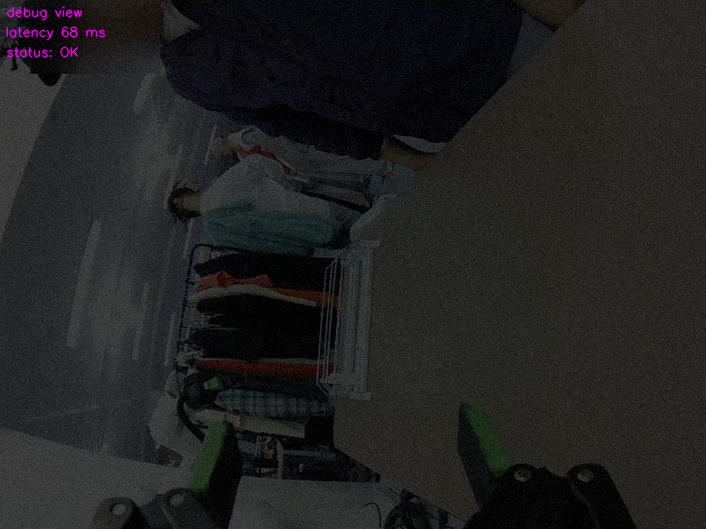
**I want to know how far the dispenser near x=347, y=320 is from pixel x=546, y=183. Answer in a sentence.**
I'd say 0.803 m.

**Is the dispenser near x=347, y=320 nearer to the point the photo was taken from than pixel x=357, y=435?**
No

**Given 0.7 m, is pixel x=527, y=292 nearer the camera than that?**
Yes

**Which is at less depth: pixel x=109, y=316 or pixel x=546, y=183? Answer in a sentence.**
Pixel x=546, y=183 is in front.

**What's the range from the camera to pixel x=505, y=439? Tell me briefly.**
Close to 0.456 m.

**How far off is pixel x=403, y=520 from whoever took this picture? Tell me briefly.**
Close to 0.848 m.

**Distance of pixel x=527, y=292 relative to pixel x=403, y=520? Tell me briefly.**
roughly 0.679 m

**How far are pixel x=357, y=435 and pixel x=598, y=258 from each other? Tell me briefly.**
Estimated: 0.807 m.

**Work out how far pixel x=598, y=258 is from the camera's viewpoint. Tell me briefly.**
Estimated at 0.363 m.

